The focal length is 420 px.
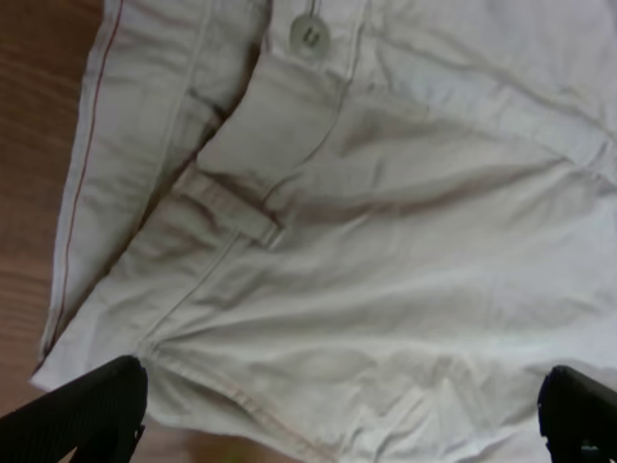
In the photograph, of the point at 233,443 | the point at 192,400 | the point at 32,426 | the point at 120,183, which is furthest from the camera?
the point at 233,443

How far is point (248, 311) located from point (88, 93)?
0.454ft

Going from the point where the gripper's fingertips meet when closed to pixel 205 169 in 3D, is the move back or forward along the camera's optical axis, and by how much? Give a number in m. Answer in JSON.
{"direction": "forward", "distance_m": 0.115}

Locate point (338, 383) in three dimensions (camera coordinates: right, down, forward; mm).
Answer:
(21, 104, 284)

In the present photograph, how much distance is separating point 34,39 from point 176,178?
78mm

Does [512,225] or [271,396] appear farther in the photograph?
[271,396]

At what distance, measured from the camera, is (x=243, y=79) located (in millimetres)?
191

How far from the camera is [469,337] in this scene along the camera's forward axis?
0.888 ft

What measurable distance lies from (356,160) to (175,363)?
6.60 inches

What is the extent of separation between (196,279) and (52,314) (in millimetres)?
83

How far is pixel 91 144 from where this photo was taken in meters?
0.202

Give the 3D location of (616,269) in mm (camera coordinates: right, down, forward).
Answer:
(201, 25, 254)

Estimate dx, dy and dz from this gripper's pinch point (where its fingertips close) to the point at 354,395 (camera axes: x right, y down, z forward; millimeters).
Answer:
(24, 80, 193)

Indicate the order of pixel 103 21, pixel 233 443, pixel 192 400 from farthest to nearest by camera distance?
pixel 233 443 > pixel 192 400 > pixel 103 21

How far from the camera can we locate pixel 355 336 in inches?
10.42

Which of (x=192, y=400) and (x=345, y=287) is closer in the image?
(x=345, y=287)

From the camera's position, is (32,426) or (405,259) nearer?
(32,426)

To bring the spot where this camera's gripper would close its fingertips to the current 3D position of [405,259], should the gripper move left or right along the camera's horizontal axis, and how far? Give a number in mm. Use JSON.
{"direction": "right", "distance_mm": 49}

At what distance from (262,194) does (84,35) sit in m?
0.101

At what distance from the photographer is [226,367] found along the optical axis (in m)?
0.269

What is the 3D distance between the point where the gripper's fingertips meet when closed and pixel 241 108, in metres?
0.142

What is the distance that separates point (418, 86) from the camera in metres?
0.196

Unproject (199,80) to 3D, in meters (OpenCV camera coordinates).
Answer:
(-0.048, -0.067, 0.191)

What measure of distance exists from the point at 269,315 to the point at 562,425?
0.188 metres

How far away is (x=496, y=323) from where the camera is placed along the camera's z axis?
0.265 m

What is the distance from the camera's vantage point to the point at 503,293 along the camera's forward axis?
0.258 m

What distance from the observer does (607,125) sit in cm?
20.9
